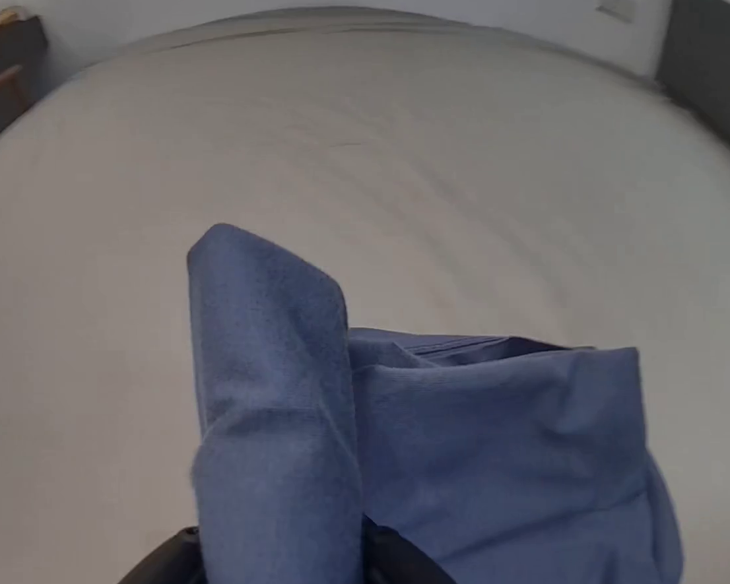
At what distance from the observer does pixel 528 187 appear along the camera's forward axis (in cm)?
32.3

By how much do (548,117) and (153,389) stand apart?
568 millimetres

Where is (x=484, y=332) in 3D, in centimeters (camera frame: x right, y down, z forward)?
(6.9, 2.2, 21.0)

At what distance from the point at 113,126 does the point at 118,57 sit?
2.266ft

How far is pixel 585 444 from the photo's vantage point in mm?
165

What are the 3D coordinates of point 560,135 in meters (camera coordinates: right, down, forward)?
(0.256, -0.205, 0.430)

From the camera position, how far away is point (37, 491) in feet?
0.405

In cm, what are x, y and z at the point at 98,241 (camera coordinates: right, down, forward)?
(-20.8, -4.8, 24.7)

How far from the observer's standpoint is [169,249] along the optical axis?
240 millimetres

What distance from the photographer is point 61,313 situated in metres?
0.200

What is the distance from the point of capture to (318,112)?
0.397m

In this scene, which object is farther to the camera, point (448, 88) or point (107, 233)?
point (448, 88)

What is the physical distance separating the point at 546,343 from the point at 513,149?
0.250 m

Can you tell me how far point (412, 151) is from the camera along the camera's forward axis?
0.343 meters

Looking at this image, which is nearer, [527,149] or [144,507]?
[144,507]

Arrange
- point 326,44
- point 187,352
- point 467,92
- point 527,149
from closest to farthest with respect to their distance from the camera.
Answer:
point 187,352 < point 527,149 < point 467,92 < point 326,44

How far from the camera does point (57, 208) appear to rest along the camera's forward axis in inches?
11.07

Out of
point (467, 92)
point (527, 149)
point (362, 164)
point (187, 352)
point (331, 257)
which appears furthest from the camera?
point (467, 92)

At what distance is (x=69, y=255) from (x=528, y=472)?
346 millimetres

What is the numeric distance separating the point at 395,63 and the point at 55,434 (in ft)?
2.201

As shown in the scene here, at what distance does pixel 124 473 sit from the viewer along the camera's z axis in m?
0.140

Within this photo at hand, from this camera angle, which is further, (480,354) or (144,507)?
(480,354)

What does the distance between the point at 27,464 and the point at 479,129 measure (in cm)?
49.8
